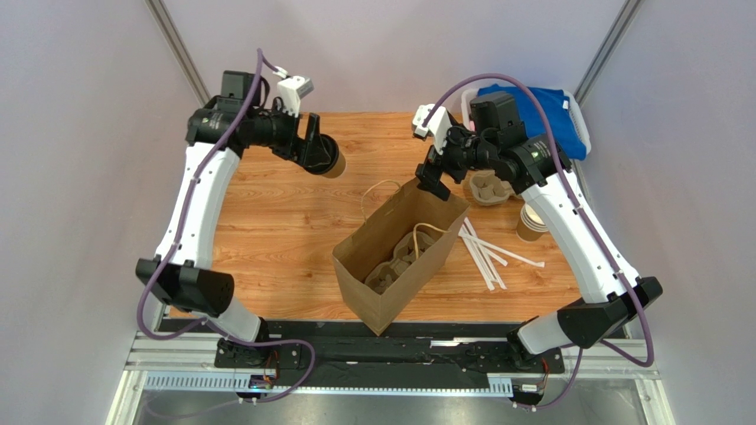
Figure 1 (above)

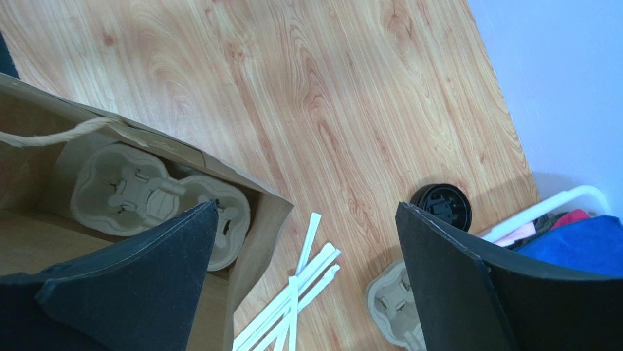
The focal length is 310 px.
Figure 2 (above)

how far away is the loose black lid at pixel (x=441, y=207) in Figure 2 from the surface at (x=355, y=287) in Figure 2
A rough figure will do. 18 cm
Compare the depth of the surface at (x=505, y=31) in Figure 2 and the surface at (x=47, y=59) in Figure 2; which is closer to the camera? the surface at (x=47, y=59) in Figure 2
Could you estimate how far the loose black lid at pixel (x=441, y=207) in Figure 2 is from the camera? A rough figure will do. 49 cm
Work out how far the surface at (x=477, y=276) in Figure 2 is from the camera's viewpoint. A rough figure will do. 8 cm
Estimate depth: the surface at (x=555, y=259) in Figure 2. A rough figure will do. 42 cm
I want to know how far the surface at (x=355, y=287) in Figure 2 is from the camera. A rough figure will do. 48 cm
